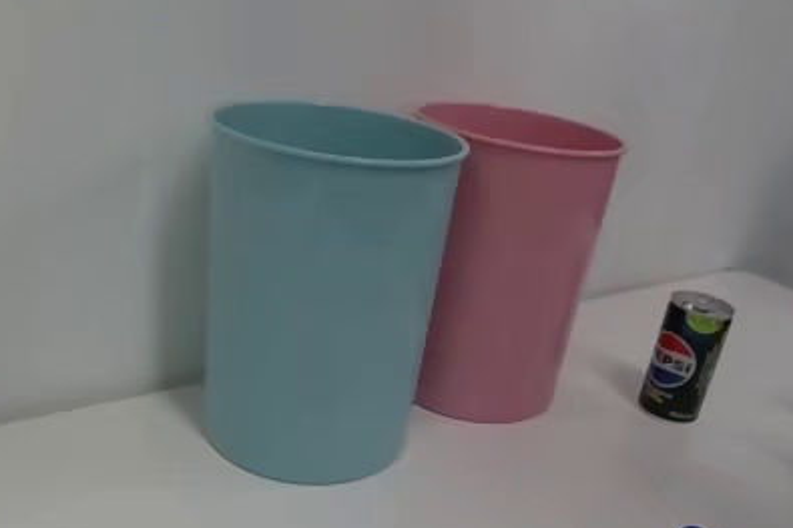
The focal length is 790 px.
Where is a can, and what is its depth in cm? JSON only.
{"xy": [689, 342], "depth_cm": 62.8}
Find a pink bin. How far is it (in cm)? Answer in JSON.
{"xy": [524, 221], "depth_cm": 54.9}
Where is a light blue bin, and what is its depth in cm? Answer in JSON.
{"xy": [324, 261], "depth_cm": 44.7}
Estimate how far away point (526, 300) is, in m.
0.575
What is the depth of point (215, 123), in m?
0.464
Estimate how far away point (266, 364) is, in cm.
48.3
